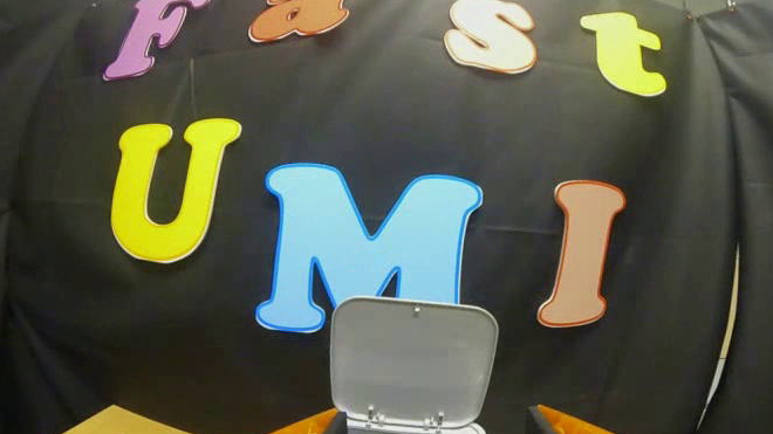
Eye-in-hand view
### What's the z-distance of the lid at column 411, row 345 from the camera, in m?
About 0.405 m

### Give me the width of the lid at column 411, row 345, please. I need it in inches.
About 7.3 in

